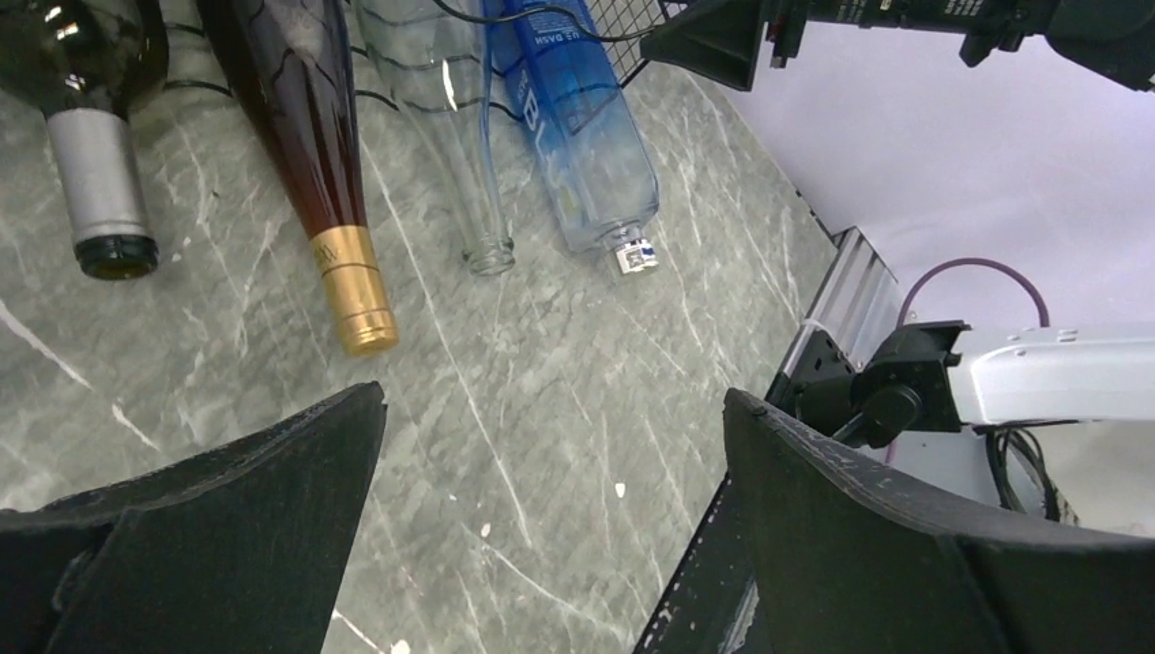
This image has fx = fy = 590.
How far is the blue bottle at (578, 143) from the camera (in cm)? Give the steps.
True size: about 7.4 cm
Opposite edges: (538, 160), (633, 122)
Apparent size = sqrt((633 - 538)^2 + (160 - 122)^2) = 102 px
Distance = focal length * true size / apparent size = 590 * 7.4 / 102 = 42.8 cm
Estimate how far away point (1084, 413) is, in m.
0.38
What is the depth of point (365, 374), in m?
0.34
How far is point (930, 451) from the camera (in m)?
0.67
